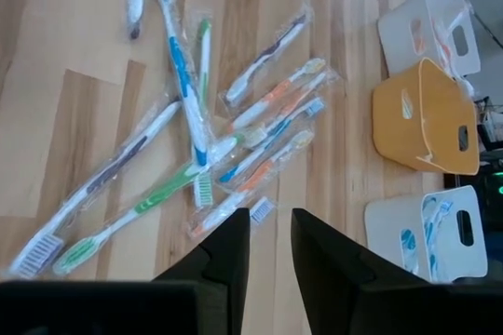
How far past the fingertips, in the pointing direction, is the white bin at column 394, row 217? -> That'd be 24.7 centimetres.
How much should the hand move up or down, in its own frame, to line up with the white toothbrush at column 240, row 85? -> Move the gripper 2.7 centimetres up.
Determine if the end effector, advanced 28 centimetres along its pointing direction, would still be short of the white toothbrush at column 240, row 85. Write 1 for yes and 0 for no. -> 0
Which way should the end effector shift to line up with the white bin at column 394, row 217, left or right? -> Right!
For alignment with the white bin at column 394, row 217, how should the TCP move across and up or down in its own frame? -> You'd move 18.5 centimetres right and 14.0 centimetres down.
